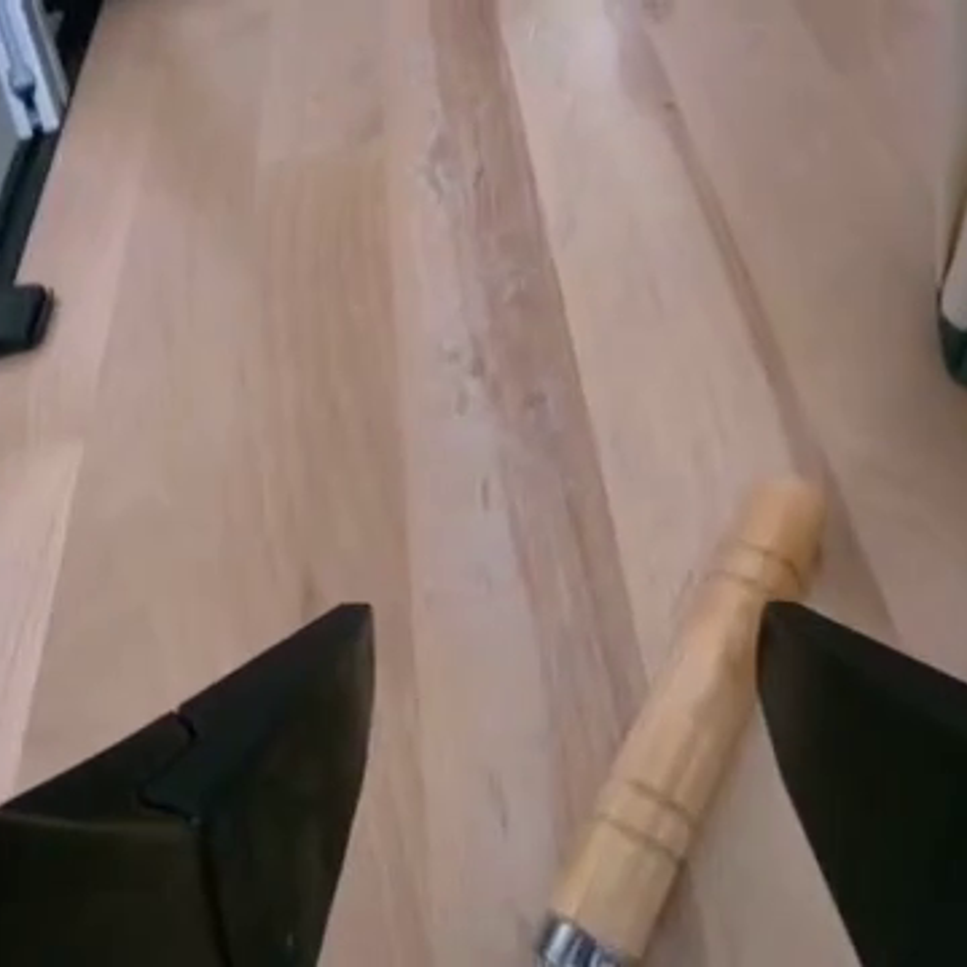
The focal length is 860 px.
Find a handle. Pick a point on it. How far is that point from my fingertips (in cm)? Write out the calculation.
Where the fingertips would meet: at (560, 634), depth ~ 10.9 cm
Handle: at (691, 726), depth ~ 15.4 cm
Forward = object depth - fingertip depth = 15.4 - 10.9 = 4.5 cm
Right of the fingertips ~ 2.8 cm
Down from the fingertips ~ 2.4 cm
Total distance = sqrt(forward**2 + right**2 + down**2) = sqrt(4.5**2 + 2.8**2 + 2.4**2) = 5.8 cm
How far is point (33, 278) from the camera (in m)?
0.307
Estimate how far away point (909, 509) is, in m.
0.177
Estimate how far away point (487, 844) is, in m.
0.162
